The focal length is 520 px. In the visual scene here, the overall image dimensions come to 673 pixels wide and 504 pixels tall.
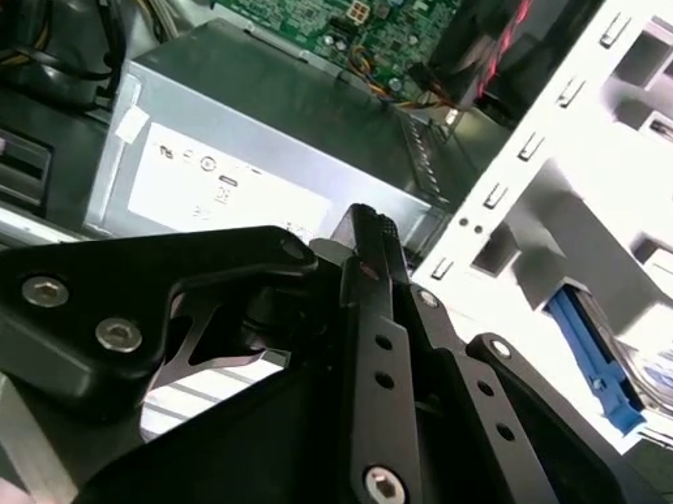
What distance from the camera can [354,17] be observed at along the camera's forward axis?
303 millimetres

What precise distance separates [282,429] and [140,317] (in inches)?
1.08

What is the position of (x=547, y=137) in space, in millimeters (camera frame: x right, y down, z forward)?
(76, -41, 187)

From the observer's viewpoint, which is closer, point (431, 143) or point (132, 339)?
point (132, 339)

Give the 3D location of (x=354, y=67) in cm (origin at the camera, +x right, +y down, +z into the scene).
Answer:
(1.1, -11.5, 32.3)

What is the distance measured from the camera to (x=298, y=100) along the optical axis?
254mm

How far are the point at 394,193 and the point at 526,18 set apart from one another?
0.256 ft

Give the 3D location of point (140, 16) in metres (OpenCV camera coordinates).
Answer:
(-0.120, -0.144, 0.315)

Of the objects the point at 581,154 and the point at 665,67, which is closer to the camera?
the point at 665,67

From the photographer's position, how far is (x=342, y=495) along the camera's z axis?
0.060 meters

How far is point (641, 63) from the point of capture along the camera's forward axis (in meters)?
0.305

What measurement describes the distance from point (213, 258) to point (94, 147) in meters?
0.267

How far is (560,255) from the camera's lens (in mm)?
395

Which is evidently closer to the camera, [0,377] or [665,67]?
[0,377]

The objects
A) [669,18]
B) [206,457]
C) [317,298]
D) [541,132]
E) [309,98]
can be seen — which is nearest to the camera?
[206,457]

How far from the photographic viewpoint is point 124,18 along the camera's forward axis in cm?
31.7

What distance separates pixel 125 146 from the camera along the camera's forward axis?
0.682ft

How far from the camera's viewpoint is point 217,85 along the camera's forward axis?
21.5 cm

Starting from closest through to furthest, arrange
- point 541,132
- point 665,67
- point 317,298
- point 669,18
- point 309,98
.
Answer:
point 317,298, point 541,132, point 309,98, point 665,67, point 669,18

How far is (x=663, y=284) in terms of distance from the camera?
0.412 m

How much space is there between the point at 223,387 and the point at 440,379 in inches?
16.16

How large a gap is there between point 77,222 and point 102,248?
0.167 m

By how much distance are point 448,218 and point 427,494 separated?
150 mm
